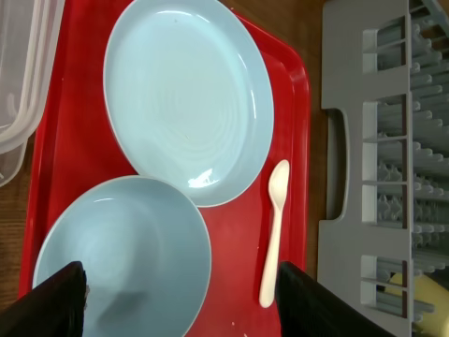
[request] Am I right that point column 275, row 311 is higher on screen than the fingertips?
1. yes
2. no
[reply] 2.
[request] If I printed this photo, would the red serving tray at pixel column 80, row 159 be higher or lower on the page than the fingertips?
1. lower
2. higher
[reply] 2.
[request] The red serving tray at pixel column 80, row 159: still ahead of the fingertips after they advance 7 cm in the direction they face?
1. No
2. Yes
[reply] 2.
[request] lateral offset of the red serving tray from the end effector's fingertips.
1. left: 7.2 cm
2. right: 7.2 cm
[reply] 1.
